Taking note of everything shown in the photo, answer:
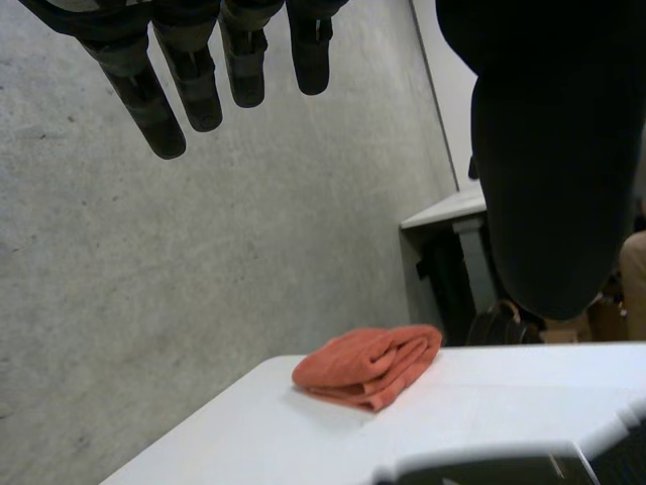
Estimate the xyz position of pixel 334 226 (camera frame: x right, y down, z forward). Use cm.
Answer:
(3.5, -6.3, 130.8)

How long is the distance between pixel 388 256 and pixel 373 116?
0.594 m

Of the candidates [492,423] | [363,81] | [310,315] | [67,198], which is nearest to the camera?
[492,423]

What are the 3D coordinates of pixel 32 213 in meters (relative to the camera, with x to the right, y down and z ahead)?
(-0.438, -0.048, 0.590)

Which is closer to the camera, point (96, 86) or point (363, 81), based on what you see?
point (96, 86)

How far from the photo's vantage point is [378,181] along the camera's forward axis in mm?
1609

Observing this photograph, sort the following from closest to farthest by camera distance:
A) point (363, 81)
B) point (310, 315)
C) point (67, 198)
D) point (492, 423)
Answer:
1. point (492, 423)
2. point (67, 198)
3. point (310, 315)
4. point (363, 81)

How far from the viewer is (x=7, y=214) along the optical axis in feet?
1.846

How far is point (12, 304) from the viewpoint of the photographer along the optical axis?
0.553m

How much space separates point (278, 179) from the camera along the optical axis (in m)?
1.108

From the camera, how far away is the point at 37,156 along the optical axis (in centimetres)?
61.1

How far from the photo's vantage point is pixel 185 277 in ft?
2.642

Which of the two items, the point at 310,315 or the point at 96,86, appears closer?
the point at 96,86

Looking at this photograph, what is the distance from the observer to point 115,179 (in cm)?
71.5

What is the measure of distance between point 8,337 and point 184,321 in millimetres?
292

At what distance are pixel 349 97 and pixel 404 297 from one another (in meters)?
0.826

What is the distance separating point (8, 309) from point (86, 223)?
17.3 centimetres

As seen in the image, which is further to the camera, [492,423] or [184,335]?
[184,335]

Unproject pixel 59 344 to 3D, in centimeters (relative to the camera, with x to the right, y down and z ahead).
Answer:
(-40.3, 14.9, 59.7)

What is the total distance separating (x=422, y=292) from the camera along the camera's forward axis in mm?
1795

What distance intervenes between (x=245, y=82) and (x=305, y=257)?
97.2 cm

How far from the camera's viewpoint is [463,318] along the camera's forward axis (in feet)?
6.266

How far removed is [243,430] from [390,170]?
4.299 ft
